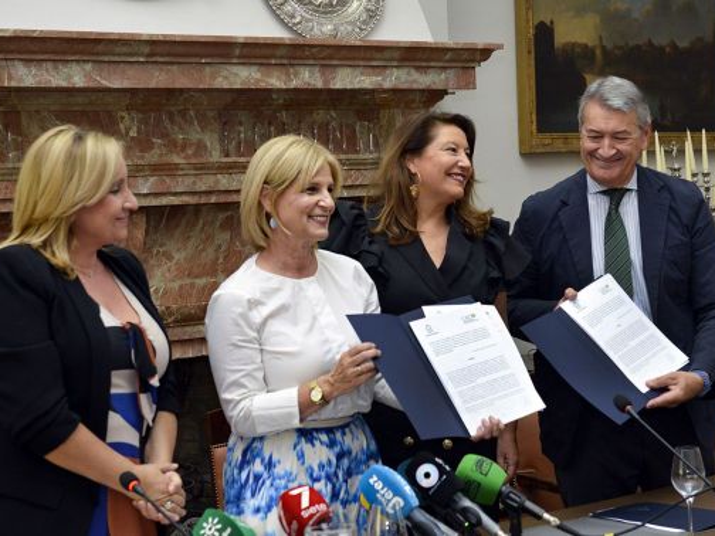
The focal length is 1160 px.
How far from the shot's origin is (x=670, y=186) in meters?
3.15

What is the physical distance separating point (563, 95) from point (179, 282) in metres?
2.37

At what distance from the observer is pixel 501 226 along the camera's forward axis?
3.14 metres

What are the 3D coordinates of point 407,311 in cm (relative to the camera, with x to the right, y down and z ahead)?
(13, 11, 293)

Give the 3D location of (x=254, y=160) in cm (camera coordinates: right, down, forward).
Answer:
(-24, -25, 268)

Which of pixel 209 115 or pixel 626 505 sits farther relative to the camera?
pixel 209 115

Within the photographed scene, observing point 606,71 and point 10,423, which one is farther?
point 606,71

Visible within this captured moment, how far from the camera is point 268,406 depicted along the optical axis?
2512 mm

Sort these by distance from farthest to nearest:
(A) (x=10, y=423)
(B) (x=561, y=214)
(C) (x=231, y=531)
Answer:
1. (B) (x=561, y=214)
2. (A) (x=10, y=423)
3. (C) (x=231, y=531)

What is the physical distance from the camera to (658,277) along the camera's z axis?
3.03m

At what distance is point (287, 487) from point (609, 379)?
2.79ft

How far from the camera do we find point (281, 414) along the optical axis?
8.23ft

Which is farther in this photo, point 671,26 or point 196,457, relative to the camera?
point 671,26

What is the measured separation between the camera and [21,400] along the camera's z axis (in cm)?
223

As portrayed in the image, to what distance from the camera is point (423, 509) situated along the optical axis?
201 cm

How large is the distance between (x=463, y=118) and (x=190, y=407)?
2.46m

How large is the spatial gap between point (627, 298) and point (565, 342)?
195 millimetres

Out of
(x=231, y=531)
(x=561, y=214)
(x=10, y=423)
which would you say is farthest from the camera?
(x=561, y=214)

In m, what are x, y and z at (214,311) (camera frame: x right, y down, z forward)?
(-0.31, 0.10, 2.58)

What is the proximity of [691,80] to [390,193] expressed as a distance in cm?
391

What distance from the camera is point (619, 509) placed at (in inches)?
102

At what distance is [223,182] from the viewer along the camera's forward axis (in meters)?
4.64

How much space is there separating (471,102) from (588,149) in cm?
274
